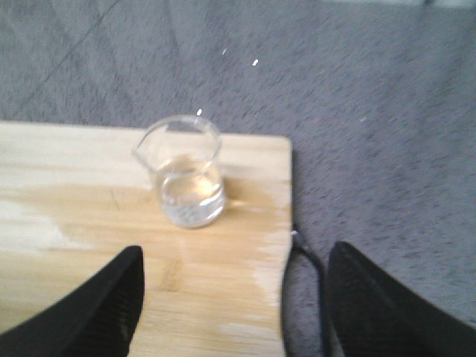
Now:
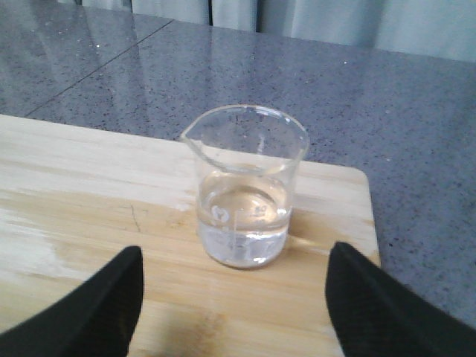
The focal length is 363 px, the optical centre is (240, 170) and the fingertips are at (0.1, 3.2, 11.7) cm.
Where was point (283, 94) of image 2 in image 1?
[233, 63]
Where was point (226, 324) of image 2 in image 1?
[183, 266]
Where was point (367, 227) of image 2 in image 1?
[285, 185]
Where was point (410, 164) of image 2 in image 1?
[333, 123]
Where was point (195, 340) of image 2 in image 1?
[163, 278]
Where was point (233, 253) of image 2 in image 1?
[184, 220]
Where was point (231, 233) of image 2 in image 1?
[180, 208]
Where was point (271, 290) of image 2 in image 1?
[213, 240]
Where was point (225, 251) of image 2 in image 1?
[178, 219]
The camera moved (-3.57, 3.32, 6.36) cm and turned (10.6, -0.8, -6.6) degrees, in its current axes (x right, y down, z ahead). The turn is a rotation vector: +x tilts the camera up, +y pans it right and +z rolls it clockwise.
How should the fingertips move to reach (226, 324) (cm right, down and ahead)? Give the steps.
In image 1: (183, 266)
Lens distortion: small
Without the rotation = (183, 266) rotated by (-10.6, 0.8, 6.6) degrees = (169, 334)
Parallax in x = 169 - 226 = -57 px
Pixels from centre = 169 - 240 = -71 px
Depth = (focal length * move right - pixels from centre * move ahead) / parallax = (363 * (-3.57) - (-71) * 6.36) / (-57) = (-1295.91 - (-451.56)) / (-57) = -844.35 / (-57) = 14.8 cm
Right of the camera = (x - centre x) * depth / focal length = (226 - 240) * 14.8 / 363 = -0.6 cm
Down from the camera = (y - centre y) * depth / focal length = (324 - 170) * 14.8 / 363 = 6.3 cm
From the fingertips = (right, down, depth) - fingertips = (-0.6, 6.3, 14.8) - (0.1, 3.2, 11.7) = (-0.7, 3.1, 3.1) cm
Between the fingers? no
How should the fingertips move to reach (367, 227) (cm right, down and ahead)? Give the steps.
In image 1: (285, 185)
Lens distortion: small
Without the rotation = (285, 185) rotated by (-10.6, 0.8, 6.6) degrees = (285, 259)
Parallax in x = 285 - 367 = -82 px
Pixels from centre = 285 - 240 = 45 px
Depth = (focal length * move right - pixels from centre * move ahead) / parallax = (363 * (-3.57) - 45 * 6.36) / (-82) = (-1295.91 - 286.2) / (-82) = -1582.11 / (-82) = 19.3 cm
Right of the camera = (x - centre x) * depth / focal length = (367 - 240) * 19.3 / 363 = 6.8 cm
Down from the camera = (y - centre y) * depth / focal length = (227 - 170) * 19.3 / 363 = 3.0 cm
From the fingertips = (right, down, depth) - fingertips = (6.8, 3.0, 19.3) - (0.1, 3.2, 11.7) = (6.7, -0.2, 7.6) cm
Between the fingers? no
